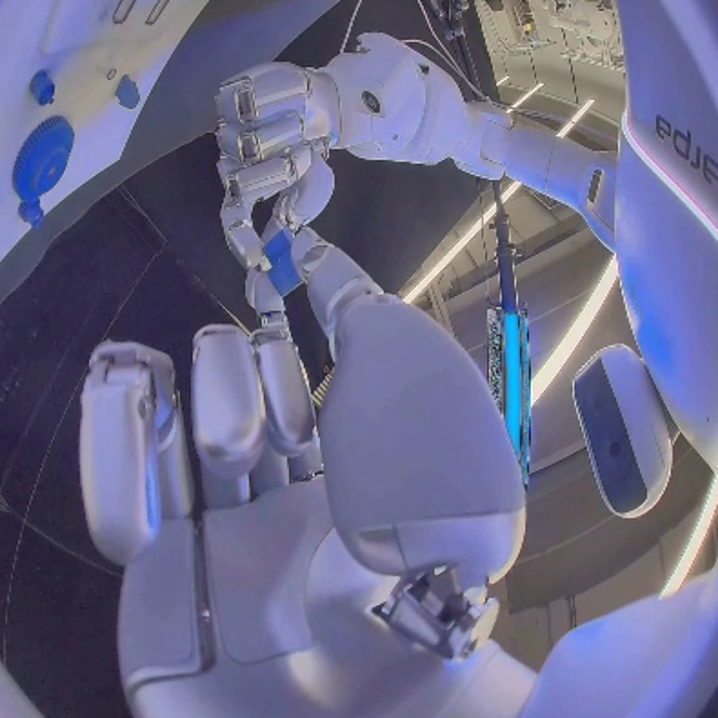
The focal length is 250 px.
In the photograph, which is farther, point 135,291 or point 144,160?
point 135,291

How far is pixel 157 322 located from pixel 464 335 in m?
3.038

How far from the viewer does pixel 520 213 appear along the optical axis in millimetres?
2852

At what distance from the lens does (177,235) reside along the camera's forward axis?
67.5 centimetres

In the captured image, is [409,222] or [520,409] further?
[409,222]

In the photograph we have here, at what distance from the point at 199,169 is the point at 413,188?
0.937 m

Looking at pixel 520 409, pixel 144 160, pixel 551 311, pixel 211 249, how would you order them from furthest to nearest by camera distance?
1. pixel 551 311
2. pixel 211 249
3. pixel 520 409
4. pixel 144 160

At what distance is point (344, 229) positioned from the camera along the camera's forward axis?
1.034m

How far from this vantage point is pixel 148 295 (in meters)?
0.592

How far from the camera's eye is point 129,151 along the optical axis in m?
0.192

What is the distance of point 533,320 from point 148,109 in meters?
3.225

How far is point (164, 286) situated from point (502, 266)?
3.471 feet

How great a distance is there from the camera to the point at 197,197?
2.145 ft

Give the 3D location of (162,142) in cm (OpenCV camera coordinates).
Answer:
(-33.9, -30.3, 27.0)

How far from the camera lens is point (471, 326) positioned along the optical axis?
2.895m

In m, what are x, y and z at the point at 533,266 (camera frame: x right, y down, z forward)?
(2.211, -0.870, 2.582)

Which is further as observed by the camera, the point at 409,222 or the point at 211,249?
the point at 409,222

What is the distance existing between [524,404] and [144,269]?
3.784ft

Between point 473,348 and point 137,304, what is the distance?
119.67 inches

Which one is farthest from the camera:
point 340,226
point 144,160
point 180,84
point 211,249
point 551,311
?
point 551,311

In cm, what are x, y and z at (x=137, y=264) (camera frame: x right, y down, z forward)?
(-70.7, -23.3, 55.5)

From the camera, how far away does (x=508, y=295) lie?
589 mm

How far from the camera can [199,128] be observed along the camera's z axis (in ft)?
1.224
